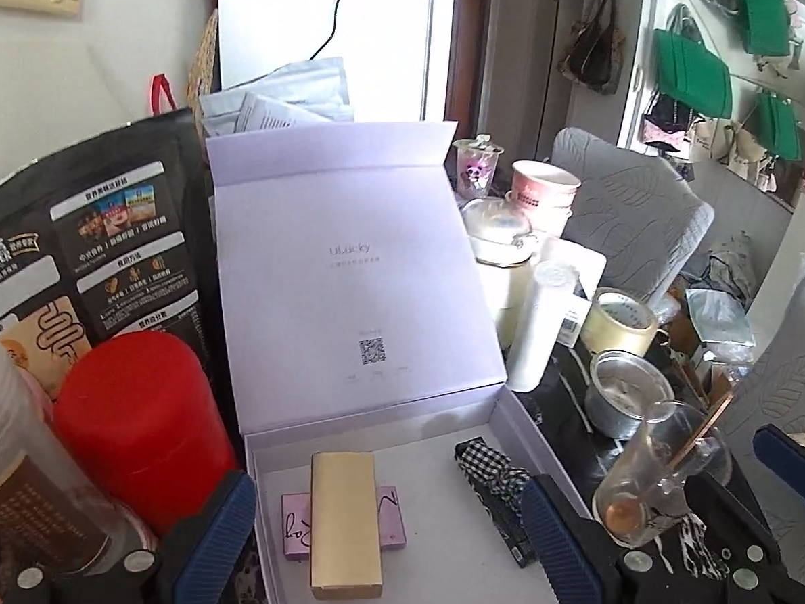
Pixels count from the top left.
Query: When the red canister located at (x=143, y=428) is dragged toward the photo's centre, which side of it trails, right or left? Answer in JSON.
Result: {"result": "left"}
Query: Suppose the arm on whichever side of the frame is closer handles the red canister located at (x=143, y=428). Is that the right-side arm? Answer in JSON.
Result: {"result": "no"}
